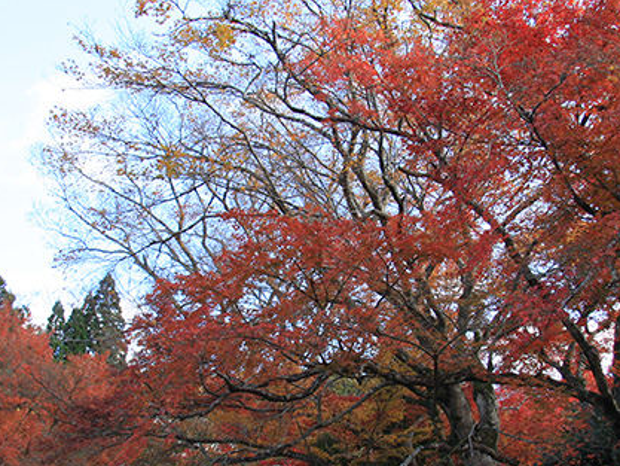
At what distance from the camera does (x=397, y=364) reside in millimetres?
8577

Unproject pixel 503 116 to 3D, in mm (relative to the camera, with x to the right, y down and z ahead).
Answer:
(1769, -1058, 6884)

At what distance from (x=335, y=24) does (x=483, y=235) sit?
3.88 metres

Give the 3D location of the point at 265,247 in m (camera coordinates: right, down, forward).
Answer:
(-0.47, 0.16, 7.68)

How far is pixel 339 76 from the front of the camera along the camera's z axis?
9.29m

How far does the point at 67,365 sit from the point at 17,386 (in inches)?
96.4

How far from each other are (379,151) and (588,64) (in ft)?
12.9

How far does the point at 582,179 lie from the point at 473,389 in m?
3.58

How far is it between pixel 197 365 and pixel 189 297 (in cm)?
109

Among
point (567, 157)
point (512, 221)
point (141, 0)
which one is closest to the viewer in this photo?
point (567, 157)

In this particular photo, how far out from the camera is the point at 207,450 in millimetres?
9497

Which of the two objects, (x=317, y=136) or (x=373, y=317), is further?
(x=317, y=136)

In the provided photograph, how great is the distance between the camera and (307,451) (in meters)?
9.13

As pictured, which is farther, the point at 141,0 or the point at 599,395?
the point at 141,0

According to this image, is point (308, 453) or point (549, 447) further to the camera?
point (308, 453)

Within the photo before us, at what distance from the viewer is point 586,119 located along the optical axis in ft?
21.7

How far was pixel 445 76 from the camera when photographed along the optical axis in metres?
7.78

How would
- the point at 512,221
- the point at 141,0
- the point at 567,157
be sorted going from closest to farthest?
the point at 567,157 < the point at 512,221 < the point at 141,0

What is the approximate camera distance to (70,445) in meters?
8.65

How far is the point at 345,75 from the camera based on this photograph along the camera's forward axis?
30.1 ft

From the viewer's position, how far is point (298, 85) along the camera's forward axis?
10313 mm

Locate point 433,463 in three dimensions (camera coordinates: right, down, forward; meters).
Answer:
(1.61, 3.03, 9.65)

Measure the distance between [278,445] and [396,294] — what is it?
2.12m
